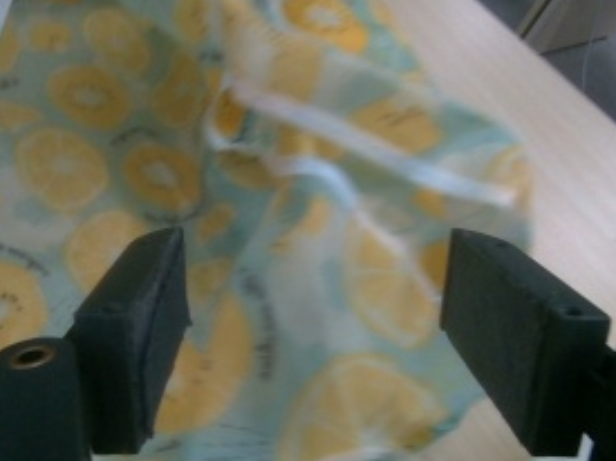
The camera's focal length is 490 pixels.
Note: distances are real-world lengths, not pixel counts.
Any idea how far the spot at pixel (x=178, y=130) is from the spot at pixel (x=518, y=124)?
27.9 cm
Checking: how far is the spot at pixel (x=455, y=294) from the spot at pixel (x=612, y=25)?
227.4 cm
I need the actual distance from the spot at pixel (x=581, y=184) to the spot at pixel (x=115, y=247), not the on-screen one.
34.1 cm
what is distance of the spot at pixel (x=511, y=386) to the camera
8.1 cm
